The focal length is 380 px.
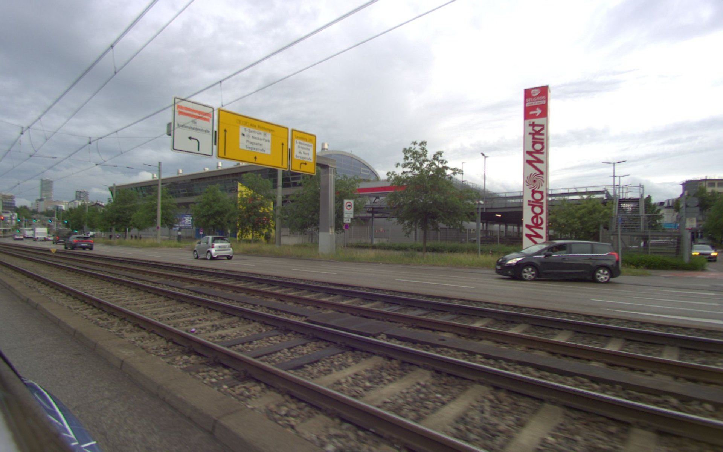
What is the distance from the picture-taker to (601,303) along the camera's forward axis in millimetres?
8591

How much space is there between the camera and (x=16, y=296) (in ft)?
28.8

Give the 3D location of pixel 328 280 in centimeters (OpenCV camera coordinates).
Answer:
(-92, 185, 1279)

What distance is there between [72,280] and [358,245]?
3004cm

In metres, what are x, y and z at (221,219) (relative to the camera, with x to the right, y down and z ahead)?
(-15.60, -0.64, 43.80)

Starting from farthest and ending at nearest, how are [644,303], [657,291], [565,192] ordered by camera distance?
1. [565,192]
2. [657,291]
3. [644,303]

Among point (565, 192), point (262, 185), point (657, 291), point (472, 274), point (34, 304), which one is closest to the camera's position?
point (34, 304)

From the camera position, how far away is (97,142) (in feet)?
72.0

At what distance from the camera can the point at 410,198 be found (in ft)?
76.3

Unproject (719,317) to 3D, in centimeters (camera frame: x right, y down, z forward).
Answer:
(690, 171, 713)

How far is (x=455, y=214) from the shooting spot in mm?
25113

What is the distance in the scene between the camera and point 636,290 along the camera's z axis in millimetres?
11855

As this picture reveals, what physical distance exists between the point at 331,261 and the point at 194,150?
35.0 feet

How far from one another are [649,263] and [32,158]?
116ft

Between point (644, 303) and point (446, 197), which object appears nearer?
point (644, 303)

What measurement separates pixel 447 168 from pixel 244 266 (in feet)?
45.8

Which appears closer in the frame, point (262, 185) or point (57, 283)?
point (57, 283)

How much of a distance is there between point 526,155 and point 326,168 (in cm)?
1353

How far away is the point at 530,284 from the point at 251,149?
55.1 ft

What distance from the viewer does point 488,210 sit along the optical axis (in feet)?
114

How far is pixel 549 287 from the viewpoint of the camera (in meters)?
12.1

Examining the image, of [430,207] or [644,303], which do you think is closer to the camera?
[644,303]

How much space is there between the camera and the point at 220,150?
21037mm
